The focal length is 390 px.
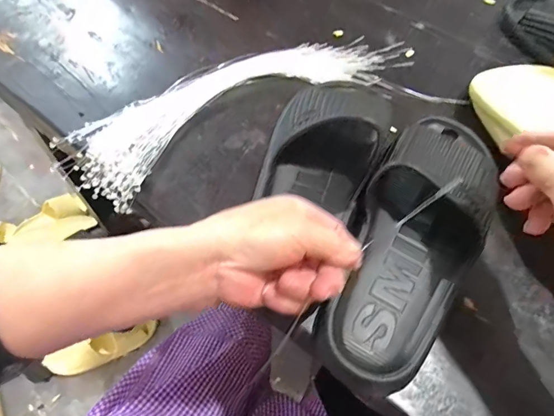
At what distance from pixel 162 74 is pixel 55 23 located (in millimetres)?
181

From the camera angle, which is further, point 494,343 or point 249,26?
point 249,26

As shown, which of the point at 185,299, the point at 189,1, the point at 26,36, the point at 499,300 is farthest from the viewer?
the point at 189,1

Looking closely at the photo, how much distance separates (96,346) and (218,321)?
582mm

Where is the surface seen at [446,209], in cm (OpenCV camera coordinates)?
(14.8, 0.2, 34.0)

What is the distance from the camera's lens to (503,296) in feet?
1.14

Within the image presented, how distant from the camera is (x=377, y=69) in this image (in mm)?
484

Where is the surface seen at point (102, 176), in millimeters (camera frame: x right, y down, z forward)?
(-169, -30, 377)

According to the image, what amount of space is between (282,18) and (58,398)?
1146 mm

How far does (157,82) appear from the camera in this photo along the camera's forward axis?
461mm

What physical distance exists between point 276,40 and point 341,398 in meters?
0.55

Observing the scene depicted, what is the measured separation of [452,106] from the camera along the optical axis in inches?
18.11

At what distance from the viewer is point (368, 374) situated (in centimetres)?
28.3

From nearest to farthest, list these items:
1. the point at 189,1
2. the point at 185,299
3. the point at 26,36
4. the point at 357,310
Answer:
the point at 185,299 < the point at 357,310 < the point at 26,36 < the point at 189,1

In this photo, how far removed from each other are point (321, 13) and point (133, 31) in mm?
256

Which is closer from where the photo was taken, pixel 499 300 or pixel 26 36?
pixel 499 300

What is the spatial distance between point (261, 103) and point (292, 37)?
0.15 metres

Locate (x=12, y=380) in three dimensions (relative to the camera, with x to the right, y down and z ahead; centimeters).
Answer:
(-74.2, 48.4, 109.0)

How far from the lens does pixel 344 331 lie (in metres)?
0.30

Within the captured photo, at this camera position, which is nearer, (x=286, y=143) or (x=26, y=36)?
(x=286, y=143)

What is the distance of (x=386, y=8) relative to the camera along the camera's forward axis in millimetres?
561

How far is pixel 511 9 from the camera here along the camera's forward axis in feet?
1.77

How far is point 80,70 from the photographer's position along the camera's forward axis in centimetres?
46.2
